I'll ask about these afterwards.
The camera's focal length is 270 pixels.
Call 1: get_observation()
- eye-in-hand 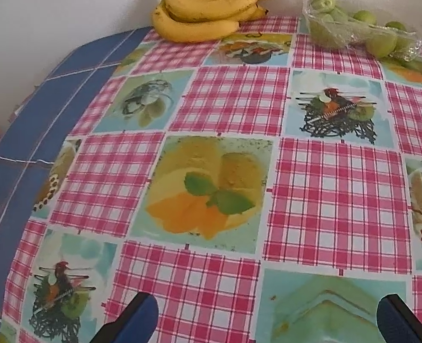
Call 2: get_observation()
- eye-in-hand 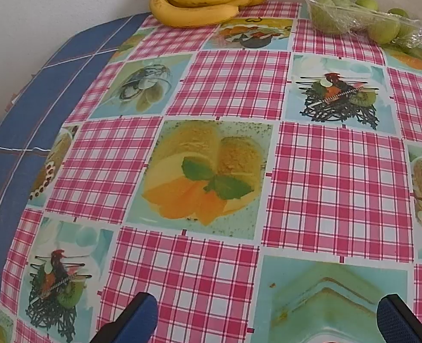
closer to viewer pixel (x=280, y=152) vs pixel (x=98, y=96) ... pixel (x=280, y=152)
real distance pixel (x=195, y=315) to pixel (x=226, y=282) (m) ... 0.03
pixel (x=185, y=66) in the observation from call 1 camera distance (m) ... 0.37
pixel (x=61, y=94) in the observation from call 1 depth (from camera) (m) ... 0.45
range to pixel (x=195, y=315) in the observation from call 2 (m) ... 0.17
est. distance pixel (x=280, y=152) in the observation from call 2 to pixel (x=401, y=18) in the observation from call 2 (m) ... 0.28
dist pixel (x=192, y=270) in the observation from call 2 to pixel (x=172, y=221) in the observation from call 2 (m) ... 0.05
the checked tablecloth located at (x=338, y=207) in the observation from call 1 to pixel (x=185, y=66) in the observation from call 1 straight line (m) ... 0.29
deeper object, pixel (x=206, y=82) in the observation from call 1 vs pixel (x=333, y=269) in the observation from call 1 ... pixel (x=206, y=82) in the observation from call 1
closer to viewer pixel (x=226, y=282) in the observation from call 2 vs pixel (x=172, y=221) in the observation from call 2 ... pixel (x=226, y=282) in the observation from call 2
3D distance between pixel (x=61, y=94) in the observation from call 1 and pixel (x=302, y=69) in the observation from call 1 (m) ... 0.43
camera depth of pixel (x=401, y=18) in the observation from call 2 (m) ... 0.25
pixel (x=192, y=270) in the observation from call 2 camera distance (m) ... 0.19
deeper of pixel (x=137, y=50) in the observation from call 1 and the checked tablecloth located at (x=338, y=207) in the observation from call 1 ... pixel (x=137, y=50) in the observation from call 1
